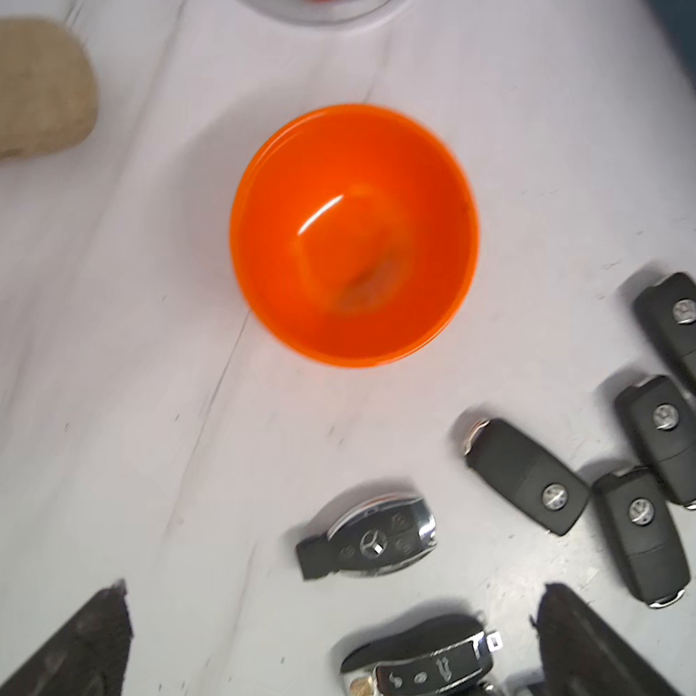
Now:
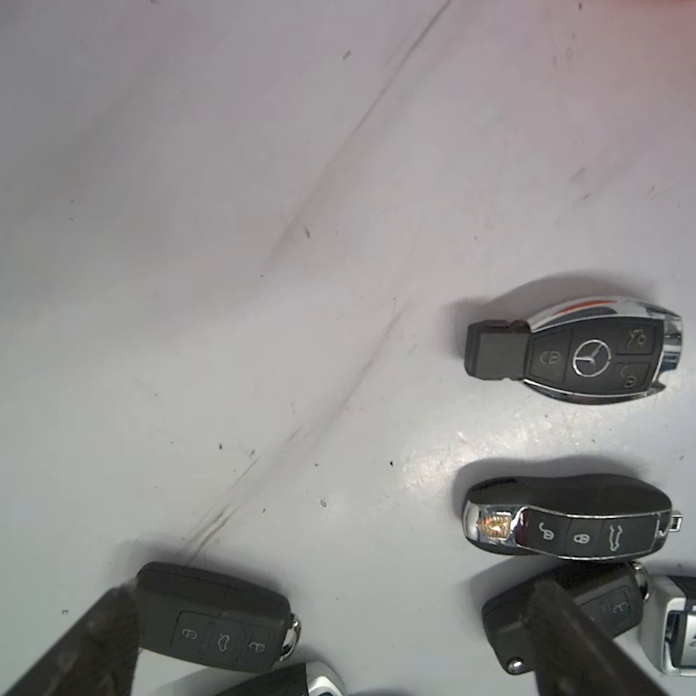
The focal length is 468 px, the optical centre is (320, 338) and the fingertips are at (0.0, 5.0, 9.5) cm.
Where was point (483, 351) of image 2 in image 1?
[303, 561]
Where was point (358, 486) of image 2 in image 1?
[264, 687]
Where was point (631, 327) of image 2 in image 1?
[390, 514]
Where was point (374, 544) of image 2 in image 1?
out of view
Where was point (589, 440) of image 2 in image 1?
[414, 595]
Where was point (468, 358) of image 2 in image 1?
[301, 568]
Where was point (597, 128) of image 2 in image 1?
[331, 403]
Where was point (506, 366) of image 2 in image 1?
[324, 566]
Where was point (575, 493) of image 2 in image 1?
[413, 641]
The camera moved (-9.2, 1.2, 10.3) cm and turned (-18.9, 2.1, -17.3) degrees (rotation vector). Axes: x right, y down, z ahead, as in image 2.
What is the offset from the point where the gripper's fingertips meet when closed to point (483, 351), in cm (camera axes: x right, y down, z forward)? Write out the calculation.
Same point in image 1: (303, 561)
Lens distortion: small
Without the rotation = (303, 561) rotated by (18.9, -2.1, 17.3) degrees = (250, 379)
Disparity in x = 250 - 483 = -233 px
Pixels from centre = 250 - 320 = -70 px
Depth = (focal length * move right - pixels from centre * move ahead) / disparity = (468 * (-9.2) - (-70) * 10.3) / (-233) = (-4305.6 - (-721)) / (-233) = -3584.6 / (-233) = 15.4 cm
Right of the camera = (x - centre x) * depth / focal length = (483 - 320) * 15.4 / 468 = 5.4 cm
Down from the camera = (y - centre y) * depth / focal length = (351 - 338) * 15.4 / 468 = 0.4 cm
Offset = (right, down, depth) - fingertips = (5.4, 0.4, 15.4) - (0.0, 5.0, 9.5) = (5.4, -4.6, 5.9) cm
Would the fingertips close on that exact spot? no
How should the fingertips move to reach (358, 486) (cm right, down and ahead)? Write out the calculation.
Same point in image 1: (264, 687)
Lens distortion: small
Without the rotation = (264, 687) rotated by (18.9, -2.1, 17.3) degrees = (191, 464)
Disparity in x = 191 - 358 = -167 px
Pixels from centre = 191 - 320 = -129 px
Depth = (focal length * move right - pixels from centre * move ahead) / disparity = (468 * (-9.2) - (-129) * 10.3) / (-167) = (-4305.6 - (-1328.7)) / (-167) = -2976.9 / (-167) = 17.8 cm
Right of the camera ≈ 1.5 cm
Down from the camera ≈ 5.3 cm
Offset = (right, down, depth) - fingertips = (1.5, 5.3, 17.8) - (0.0, 5.0, 9.5) = (1.5, 0.3, 8.3) cm
Would the fingertips close on that exact spot? no
